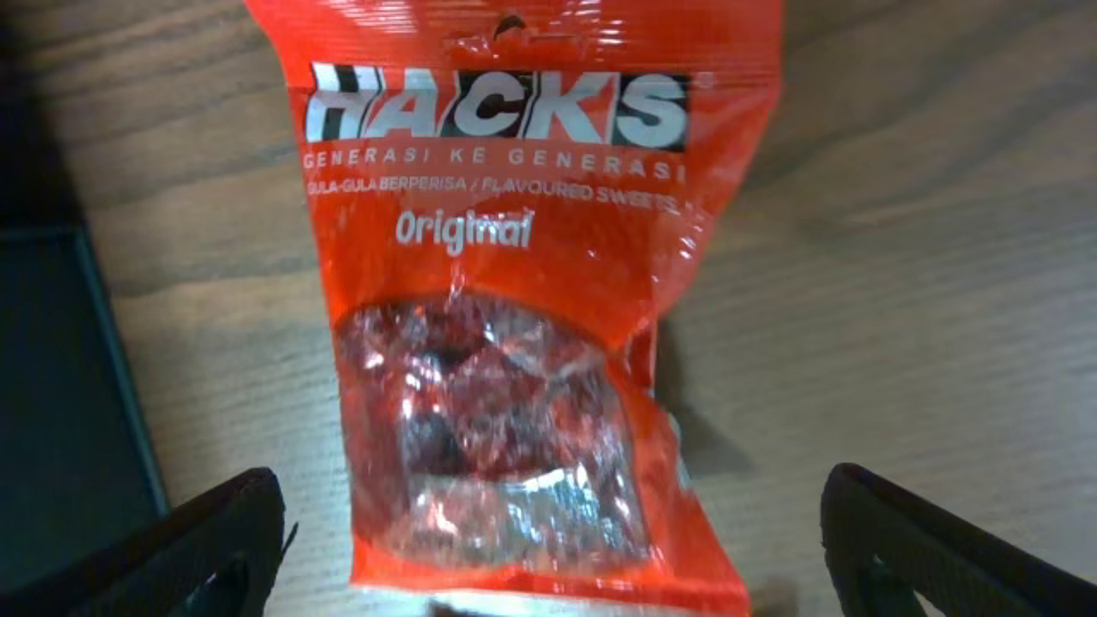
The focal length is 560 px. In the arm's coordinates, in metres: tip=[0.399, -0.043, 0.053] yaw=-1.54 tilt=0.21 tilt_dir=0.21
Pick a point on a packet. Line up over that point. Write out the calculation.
Packet: pixel (511, 194)
Spot straight below the gripper: (547, 445)
Error right in the picture ≈ -0.007 m
Error up in the picture ≈ 0.052 m
Picture right, in the arm's axes = (cos(yaw), sin(yaw)) = (cos(-1.54), sin(-1.54)) = (0.031, -1.000)
Picture up, in the arm's axes = (-sin(yaw), cos(yaw)) = (1.000, 0.031)
Move = error right × picture right + error up × picture up = -0.007 × (0.031, -1.000) + 0.052 × (1.000, 0.031) = (0.052, 0.009) m
Target = tip + move = (0.399, -0.043) + (0.052, 0.009) = (0.451, -0.034) m
Length of the move = √(0.052² + 0.009²) = 0.053 m
Lined up to begin with (within 0.02 m)? 0.053 ≥ 0.02, so no
